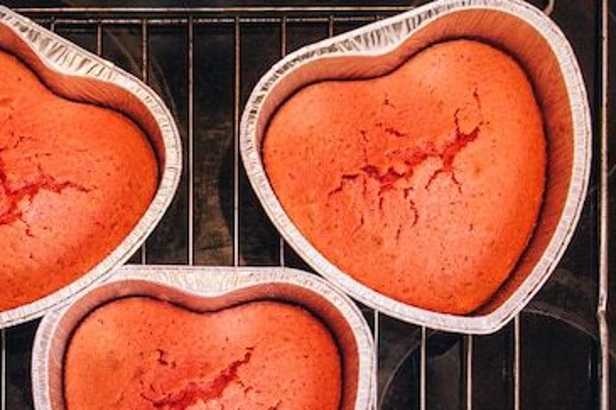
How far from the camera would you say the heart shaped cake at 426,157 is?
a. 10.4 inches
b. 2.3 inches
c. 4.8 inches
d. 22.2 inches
d
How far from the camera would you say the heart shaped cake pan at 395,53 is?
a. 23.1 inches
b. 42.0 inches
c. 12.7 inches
a
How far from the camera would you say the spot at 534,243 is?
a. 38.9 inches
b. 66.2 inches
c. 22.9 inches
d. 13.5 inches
c
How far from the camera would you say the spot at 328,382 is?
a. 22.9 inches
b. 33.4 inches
a
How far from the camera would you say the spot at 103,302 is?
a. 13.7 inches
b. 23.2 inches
b
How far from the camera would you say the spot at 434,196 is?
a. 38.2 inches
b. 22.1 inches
b
